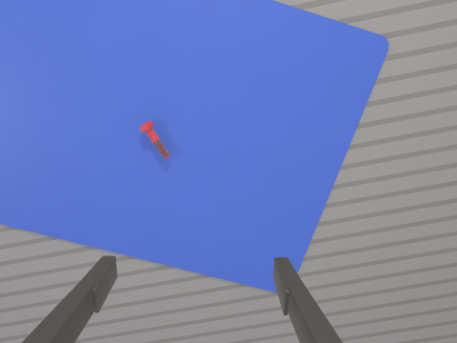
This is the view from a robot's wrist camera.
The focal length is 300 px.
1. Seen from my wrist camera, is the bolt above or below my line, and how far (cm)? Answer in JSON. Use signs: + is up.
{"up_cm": 3.0}
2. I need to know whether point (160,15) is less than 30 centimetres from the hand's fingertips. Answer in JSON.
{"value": true}
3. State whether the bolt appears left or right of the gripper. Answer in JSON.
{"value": "left"}
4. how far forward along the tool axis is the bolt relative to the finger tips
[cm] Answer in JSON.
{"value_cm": 17.5}
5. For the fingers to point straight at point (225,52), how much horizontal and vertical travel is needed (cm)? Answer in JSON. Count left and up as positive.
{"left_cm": -1.7, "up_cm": 11.1}
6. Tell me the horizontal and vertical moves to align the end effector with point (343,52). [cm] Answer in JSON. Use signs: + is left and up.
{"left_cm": -13.0, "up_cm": 11.1}
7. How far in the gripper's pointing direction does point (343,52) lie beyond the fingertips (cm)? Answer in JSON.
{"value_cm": 18.7}
